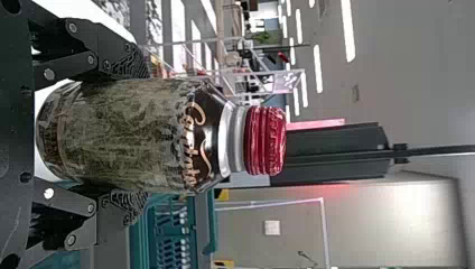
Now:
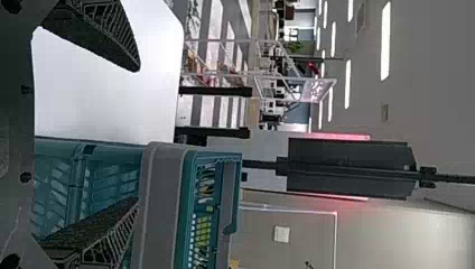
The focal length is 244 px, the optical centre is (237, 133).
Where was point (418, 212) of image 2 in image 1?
[397, 185]
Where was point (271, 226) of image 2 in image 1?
[261, 222]
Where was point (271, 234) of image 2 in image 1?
[262, 229]
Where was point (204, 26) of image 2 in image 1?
[166, 28]
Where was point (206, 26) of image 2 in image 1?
[169, 28]
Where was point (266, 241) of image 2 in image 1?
[257, 236]
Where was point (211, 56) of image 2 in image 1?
[178, 59]
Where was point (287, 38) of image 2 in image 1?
[254, 30]
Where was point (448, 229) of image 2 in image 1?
[427, 197]
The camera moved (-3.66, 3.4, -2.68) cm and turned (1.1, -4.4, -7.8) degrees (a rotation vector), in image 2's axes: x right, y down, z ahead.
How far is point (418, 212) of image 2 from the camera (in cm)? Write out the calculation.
In image 1: (397, 185)
Lens distortion: small
Without the rotation = (397, 185) rotated by (-1.1, 4.4, 7.8) degrees = (417, 217)
Shift in y = 217 − 212 = 5 px, too small to triangulate
Depth by eye ≈ 194.8 cm
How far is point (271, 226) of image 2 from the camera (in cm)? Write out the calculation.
In image 1: (261, 222)
Lens distortion: small
Without the rotation = (261, 222) rotated by (-1.1, 4.4, 7.8) degrees = (267, 232)
Shift in y = 232 − 226 = 6 px, too small to triangulate
Depth by eye ≈ 217.3 cm
